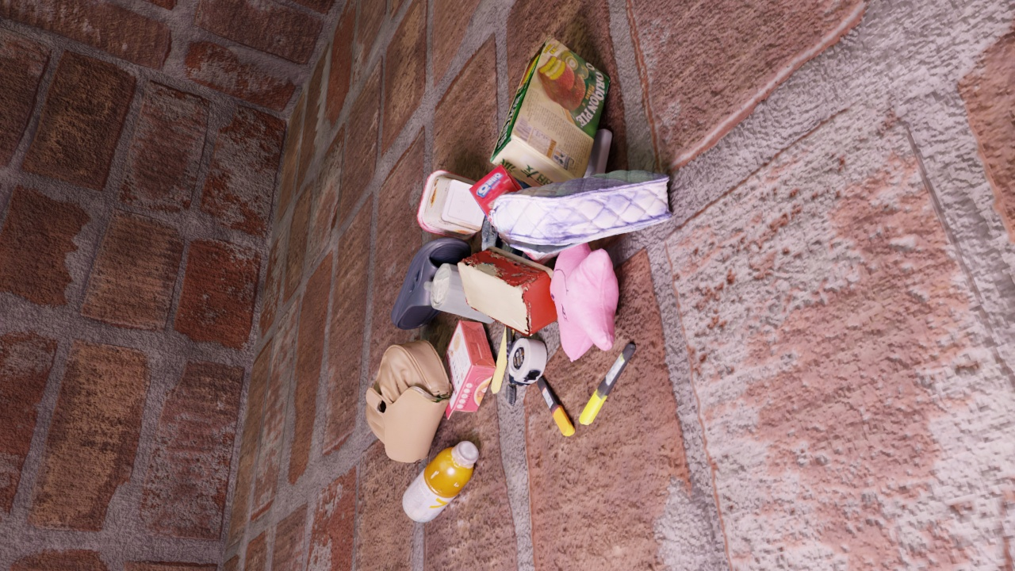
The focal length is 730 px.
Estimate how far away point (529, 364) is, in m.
1.05
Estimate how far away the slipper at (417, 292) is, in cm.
136.1
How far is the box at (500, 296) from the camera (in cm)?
106.6
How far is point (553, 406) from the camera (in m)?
0.99
